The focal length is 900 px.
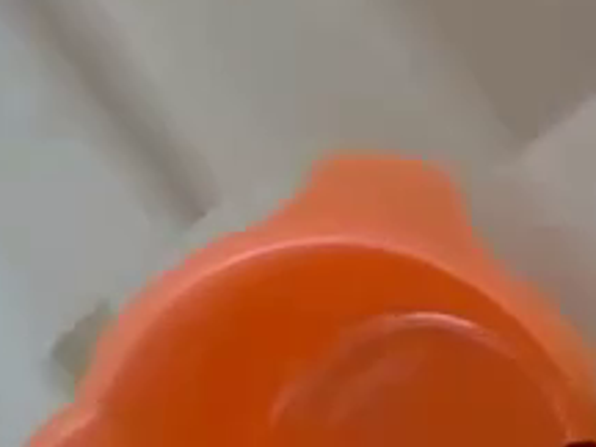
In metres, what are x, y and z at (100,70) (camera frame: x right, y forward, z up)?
(-0.032, 0.171, 0.026)

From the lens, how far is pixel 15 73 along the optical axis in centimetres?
17.8

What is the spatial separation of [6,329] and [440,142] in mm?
86

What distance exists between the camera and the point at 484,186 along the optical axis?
14.1 centimetres

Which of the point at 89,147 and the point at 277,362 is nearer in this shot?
the point at 277,362

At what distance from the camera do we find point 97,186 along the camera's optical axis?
169mm

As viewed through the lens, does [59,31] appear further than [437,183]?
Yes

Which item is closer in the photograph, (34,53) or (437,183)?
(437,183)

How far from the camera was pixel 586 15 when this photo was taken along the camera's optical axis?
0.445ft

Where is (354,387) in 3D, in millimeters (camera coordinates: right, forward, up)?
(8, 129, -24)

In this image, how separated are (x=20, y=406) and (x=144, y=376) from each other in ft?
0.197

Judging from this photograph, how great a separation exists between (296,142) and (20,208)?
0.053 metres

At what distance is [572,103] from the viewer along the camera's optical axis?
0.136 meters

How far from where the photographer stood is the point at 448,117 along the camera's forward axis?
14.4 centimetres

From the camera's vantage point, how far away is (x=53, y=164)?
17.3 cm

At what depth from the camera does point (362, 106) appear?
0.492ft

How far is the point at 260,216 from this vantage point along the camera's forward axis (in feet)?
0.514

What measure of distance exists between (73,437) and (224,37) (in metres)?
0.072

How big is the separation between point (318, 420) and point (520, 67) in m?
0.062

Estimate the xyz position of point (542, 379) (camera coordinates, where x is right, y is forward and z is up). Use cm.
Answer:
(3.2, 11.5, -2.1)
